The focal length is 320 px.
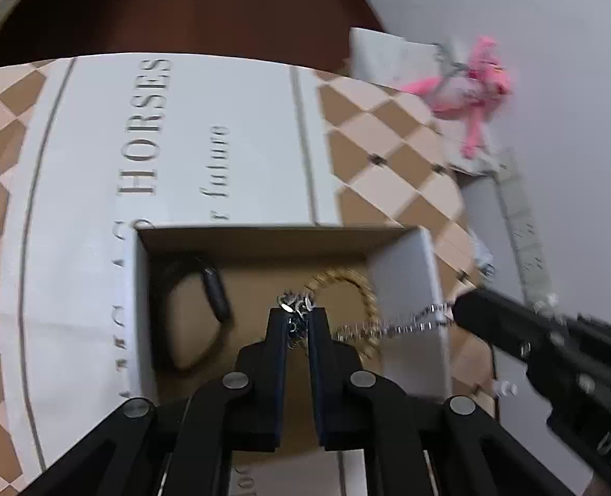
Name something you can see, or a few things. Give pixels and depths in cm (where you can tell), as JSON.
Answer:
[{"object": "open cardboard box", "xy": [407, 281], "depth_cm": 21.5}, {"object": "black band", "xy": [192, 312]}, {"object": "silver chain", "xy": [392, 325]}, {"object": "beaded bracelet", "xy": [363, 291]}]

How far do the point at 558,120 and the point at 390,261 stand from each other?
0.667 m

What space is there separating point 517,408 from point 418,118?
2.751ft

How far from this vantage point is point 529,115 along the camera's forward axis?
59.4 cm

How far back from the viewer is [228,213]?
0.230 metres

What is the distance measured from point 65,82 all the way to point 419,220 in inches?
14.14

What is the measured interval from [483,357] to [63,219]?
0.396 meters

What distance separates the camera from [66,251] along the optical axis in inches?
6.96

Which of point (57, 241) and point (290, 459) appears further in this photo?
point (290, 459)

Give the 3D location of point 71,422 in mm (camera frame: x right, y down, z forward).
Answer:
(-153, 119, 148)

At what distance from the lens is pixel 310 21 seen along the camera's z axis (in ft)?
3.271

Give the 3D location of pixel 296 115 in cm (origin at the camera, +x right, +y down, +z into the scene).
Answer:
(-0.8, -12.1, 27.7)

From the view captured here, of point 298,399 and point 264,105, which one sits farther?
point 264,105

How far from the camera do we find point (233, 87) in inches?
10.23

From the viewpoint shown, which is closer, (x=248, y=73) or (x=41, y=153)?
(x=41, y=153)

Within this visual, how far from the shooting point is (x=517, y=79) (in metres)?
0.597

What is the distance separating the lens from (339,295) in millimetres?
243

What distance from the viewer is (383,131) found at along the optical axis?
31.3cm
